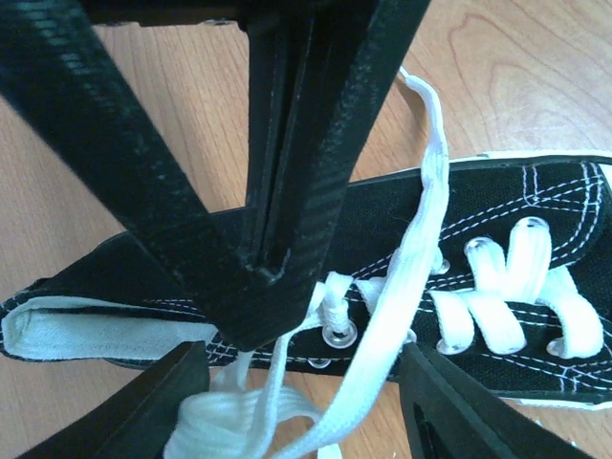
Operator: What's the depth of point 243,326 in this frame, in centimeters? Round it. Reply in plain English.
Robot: Point 243,326 lies at roughly 7 cm from the camera.
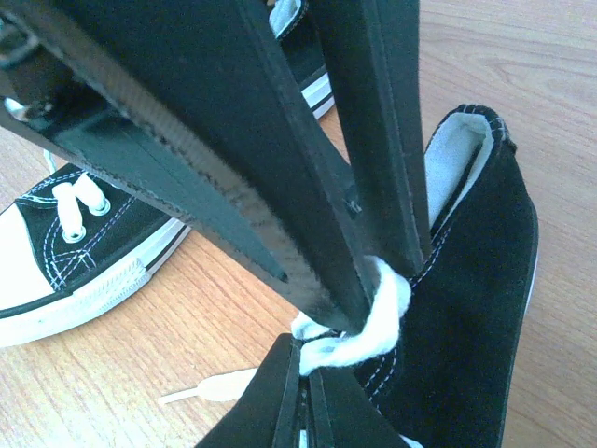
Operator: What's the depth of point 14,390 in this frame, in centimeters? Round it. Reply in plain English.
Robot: Point 14,390 lies at roughly 18 cm from the camera.
